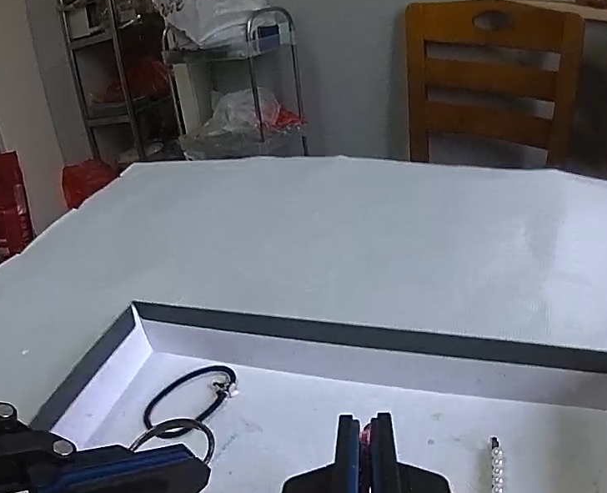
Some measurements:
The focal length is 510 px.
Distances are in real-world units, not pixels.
Question: Measure the straight-line distance from the point at 577,426 to the point at 76,247.
Answer: approximately 47.9 centimetres

Question: Measure the straight-line distance from the point at 448,201 to the point at 255,371.
Answer: approximately 26.1 centimetres

Question: Measure the straight-line distance from the point at 260,213 to the point at 484,93.
Answer: approximately 83.2 centimetres

Question: what is distance of the point at 76,247 to the camera
Answer: approximately 50.2 centimetres

Question: depth check: the point at 255,371 beyond the point at 448,201? Answer yes or no.
Answer: no

Question: What's the distance to the point at 577,426 from the camera position?
Answer: approximately 22.6 centimetres

Question: So how much further back is the point at 260,213 than the point at 48,301, then?
Answer: approximately 7.9 centimetres

Question: Give the depth of the point at 484,93 relative to the camera.
Answer: approximately 111.0 centimetres

